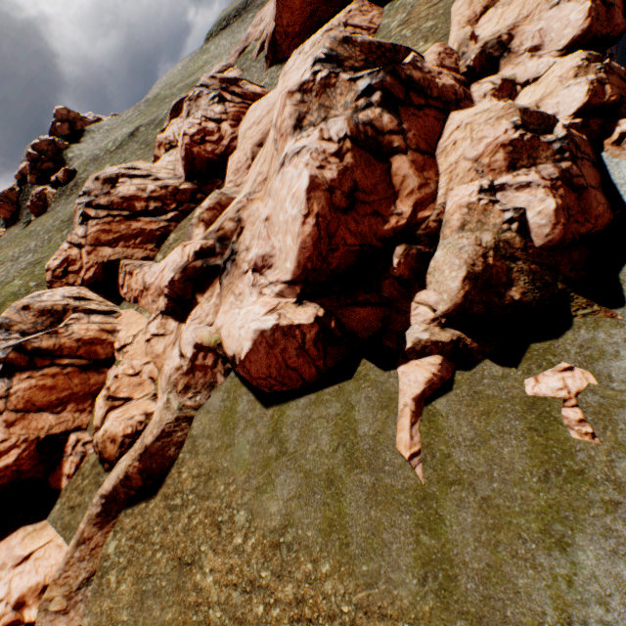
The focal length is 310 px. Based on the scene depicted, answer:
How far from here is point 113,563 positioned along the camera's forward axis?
14070mm

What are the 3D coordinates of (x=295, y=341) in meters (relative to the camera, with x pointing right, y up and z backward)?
(-0.72, -1.22, -13.18)

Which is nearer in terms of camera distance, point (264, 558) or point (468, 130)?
point (264, 558)

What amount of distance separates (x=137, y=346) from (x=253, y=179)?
13.7 meters

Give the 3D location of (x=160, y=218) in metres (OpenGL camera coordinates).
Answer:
(-14.64, 9.08, -30.12)

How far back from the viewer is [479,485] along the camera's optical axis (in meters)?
8.95

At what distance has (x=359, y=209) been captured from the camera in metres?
13.0

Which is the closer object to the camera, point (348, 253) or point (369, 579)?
point (369, 579)

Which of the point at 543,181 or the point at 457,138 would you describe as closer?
the point at 543,181

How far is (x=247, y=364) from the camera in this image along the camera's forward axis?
1410 centimetres

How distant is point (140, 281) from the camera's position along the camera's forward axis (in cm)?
2592

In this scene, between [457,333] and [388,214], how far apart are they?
5572 mm

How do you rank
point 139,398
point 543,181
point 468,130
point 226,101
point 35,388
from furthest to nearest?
point 226,101, point 35,388, point 139,398, point 468,130, point 543,181

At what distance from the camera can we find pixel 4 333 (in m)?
22.5

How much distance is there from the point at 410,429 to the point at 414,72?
52.5 ft

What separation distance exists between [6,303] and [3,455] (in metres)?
32.0

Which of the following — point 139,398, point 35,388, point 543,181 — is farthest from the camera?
point 35,388

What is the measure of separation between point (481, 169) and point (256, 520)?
614 inches

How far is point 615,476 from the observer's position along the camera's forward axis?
25.7ft

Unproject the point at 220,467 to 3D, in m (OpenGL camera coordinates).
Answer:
(-4.06, -6.77, -13.76)

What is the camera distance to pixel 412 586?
28.2ft

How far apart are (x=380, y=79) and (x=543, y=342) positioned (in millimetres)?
12925

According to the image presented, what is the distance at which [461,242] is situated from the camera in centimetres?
1120
